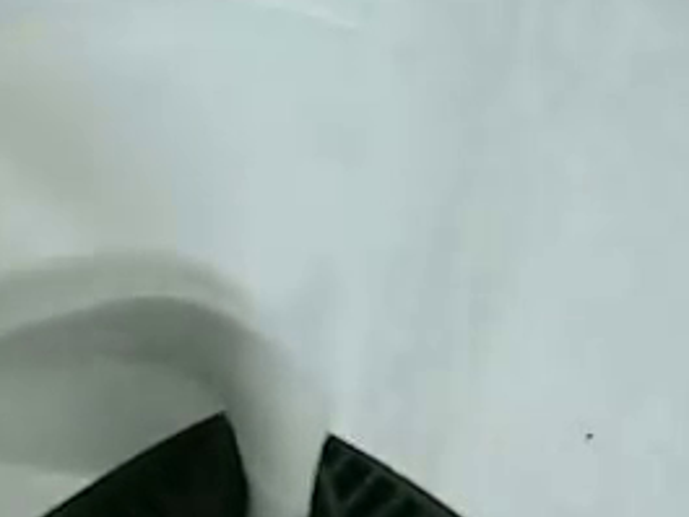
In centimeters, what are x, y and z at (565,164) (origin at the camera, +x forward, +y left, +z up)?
(17.0, -3.2, 1.3)

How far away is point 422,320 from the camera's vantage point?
16.9cm

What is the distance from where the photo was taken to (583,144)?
17.0 cm

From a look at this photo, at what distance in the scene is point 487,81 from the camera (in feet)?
0.55

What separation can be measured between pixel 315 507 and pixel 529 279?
0.197ft

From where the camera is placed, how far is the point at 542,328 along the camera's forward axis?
6.78 inches

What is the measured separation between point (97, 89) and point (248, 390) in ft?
0.15

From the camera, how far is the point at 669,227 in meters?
0.17

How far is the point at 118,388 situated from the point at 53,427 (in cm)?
1.0

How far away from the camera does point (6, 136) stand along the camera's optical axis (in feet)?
0.52

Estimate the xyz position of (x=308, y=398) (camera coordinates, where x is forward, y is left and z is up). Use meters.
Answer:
(0.167, 0.005, -0.020)

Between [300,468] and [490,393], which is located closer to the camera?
[300,468]

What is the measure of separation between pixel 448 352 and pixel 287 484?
4.6 centimetres

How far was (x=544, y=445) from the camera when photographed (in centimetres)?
17.4

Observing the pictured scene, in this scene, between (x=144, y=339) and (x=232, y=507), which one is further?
(x=144, y=339)

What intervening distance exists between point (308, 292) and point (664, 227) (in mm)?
54

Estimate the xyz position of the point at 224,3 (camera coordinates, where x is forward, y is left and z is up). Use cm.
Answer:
(16.0, 1.6, 3.5)

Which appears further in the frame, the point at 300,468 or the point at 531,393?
the point at 531,393

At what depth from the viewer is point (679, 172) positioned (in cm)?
17.3

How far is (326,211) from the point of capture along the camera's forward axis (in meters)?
0.17
